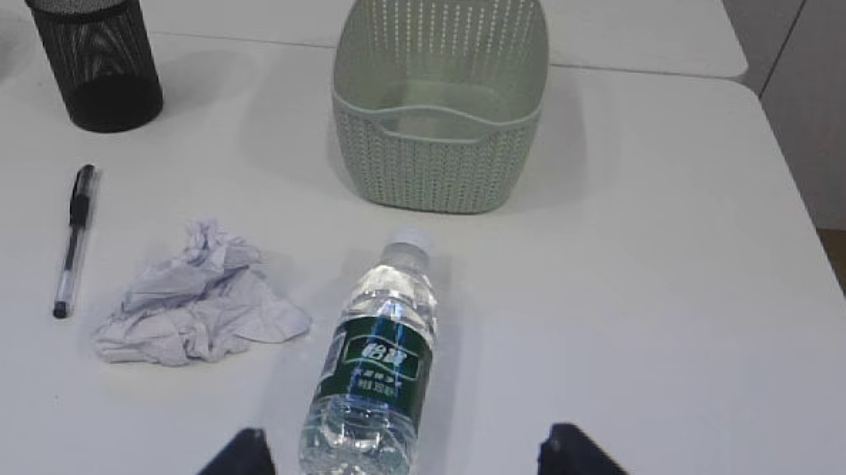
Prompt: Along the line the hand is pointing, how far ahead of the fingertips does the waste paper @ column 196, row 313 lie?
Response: 29.1 cm

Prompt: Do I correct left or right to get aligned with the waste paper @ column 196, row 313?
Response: left

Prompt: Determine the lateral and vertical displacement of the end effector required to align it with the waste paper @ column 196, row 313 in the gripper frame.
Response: 12.1 cm left, then 11.1 cm down

